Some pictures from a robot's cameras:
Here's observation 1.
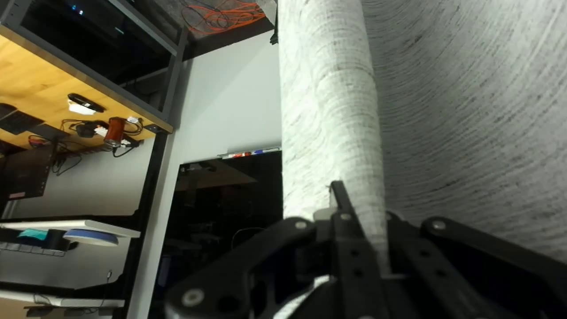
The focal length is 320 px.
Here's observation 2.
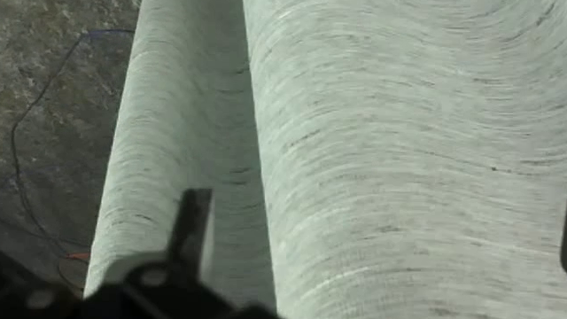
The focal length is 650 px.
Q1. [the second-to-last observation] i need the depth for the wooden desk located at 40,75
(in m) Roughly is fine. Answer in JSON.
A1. {"estimate_m": 1.5}

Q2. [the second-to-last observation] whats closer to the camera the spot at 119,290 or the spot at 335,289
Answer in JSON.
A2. {"estimate": "spot at 335,289"}

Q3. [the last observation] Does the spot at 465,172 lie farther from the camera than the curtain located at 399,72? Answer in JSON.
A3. {"estimate": false}

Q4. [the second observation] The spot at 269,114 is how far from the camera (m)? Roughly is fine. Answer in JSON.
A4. {"estimate_m": 0.4}

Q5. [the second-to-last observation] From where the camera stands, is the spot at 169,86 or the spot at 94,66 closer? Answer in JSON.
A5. {"estimate": "spot at 94,66"}

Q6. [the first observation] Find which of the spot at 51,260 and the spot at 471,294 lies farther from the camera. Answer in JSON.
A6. {"estimate": "spot at 51,260"}

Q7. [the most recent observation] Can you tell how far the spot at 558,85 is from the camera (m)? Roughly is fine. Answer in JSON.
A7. {"estimate_m": 0.4}

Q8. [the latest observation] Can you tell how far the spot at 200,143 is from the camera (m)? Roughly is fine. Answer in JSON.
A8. {"estimate_m": 0.6}

